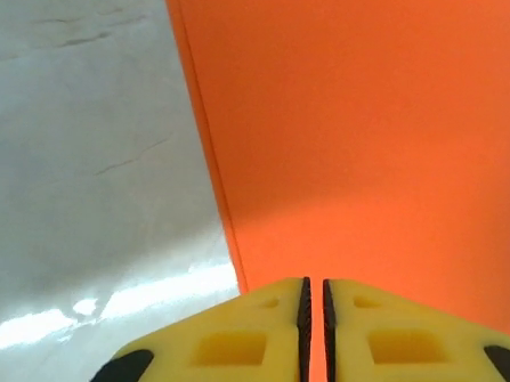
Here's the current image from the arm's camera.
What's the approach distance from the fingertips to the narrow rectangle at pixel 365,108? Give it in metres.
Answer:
I'd say 0.041 m.
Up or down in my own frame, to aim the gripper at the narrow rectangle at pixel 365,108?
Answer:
You'd move up.
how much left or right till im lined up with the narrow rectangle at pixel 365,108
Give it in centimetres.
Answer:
Around 1.3 cm to the right.
